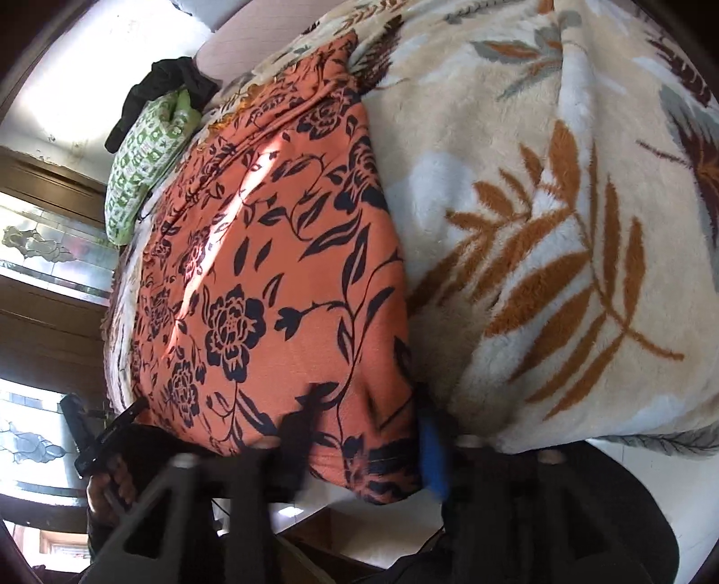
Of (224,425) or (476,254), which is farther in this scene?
(224,425)

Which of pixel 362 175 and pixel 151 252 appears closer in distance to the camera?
pixel 362 175

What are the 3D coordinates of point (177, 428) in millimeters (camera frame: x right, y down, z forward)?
(-225, 135, 256)

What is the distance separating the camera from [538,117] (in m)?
0.103

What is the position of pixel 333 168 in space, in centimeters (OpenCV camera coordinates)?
(-2.2, -10.3, 17.3)

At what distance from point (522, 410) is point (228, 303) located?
0.205 metres

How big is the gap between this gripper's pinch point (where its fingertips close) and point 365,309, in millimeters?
40

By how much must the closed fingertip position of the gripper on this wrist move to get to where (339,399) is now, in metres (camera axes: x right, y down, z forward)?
(-0.014, 0.006, 0.007)

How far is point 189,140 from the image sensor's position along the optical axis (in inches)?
20.82

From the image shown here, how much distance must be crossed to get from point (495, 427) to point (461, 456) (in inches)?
1.76

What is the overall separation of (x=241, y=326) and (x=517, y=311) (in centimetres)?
17.1

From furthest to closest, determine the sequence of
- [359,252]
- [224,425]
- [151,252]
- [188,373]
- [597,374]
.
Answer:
[151,252] → [188,373] → [224,425] → [359,252] → [597,374]

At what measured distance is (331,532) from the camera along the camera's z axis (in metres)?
0.548

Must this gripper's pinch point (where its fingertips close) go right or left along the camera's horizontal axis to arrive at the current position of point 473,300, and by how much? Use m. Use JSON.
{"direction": "right", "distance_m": 0.047}

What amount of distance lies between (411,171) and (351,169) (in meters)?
0.040

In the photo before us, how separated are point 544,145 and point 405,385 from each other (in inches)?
5.57

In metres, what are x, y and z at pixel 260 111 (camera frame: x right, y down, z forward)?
(-0.136, -0.269, 0.269)

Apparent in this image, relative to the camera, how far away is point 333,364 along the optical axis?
0.462 ft

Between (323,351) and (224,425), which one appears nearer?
(323,351)

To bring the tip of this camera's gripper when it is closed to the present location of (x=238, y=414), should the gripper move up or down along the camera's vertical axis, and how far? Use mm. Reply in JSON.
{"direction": "down", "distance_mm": 36}

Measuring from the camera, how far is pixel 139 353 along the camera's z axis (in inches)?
13.35

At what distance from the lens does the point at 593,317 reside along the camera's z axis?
0.084 meters

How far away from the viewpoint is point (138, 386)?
0.337 metres

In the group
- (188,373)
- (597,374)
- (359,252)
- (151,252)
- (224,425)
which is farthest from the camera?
(151,252)

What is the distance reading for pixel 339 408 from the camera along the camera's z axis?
136 mm

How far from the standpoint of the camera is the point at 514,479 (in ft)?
0.199

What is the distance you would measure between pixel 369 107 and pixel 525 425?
0.249 meters
